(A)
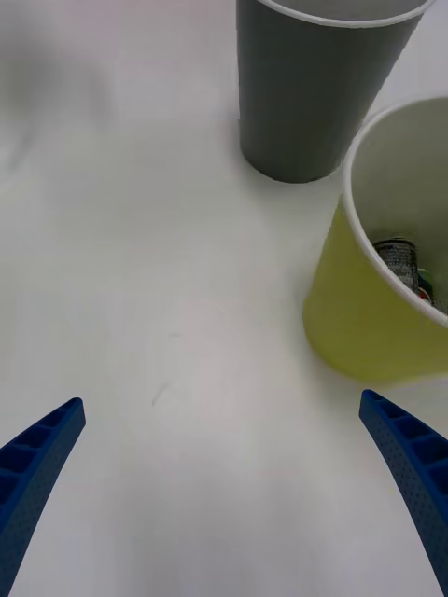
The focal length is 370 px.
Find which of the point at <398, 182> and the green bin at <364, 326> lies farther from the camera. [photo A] point at <398, 182>
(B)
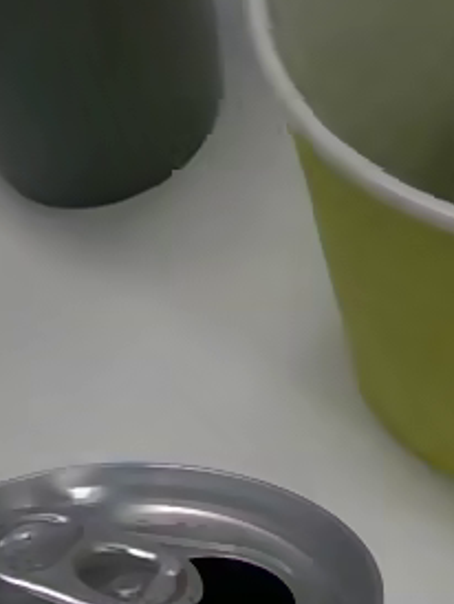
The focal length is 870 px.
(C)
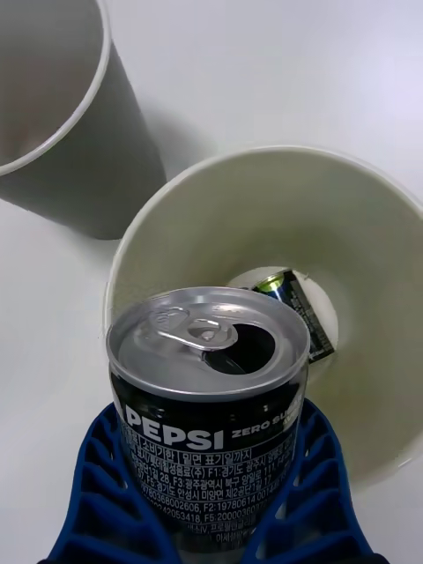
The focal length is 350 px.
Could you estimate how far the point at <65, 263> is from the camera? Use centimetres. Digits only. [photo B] 52
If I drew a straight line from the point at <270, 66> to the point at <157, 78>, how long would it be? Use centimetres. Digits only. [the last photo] 17
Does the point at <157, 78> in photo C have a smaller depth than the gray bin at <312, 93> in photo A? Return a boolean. False
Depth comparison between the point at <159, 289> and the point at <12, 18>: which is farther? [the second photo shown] point at <159, 289>
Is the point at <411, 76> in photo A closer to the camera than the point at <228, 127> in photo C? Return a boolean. False
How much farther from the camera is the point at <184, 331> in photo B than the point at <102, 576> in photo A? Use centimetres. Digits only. 15
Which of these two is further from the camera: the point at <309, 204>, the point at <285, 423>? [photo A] point at <309, 204>
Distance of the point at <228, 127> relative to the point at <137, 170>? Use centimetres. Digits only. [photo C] 18
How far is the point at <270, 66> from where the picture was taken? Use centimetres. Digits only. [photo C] 49
